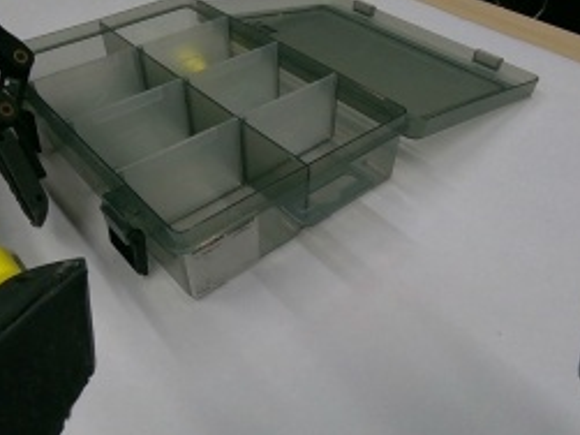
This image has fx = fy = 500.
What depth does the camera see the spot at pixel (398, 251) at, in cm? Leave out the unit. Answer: 23.3
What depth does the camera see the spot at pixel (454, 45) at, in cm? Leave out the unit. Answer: 37.0
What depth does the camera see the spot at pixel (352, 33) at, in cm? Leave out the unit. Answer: 39.2
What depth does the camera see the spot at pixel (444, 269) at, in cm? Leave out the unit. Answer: 22.5
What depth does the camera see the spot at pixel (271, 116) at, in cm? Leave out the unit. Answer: 25.3
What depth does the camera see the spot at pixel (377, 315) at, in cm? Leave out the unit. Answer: 20.7
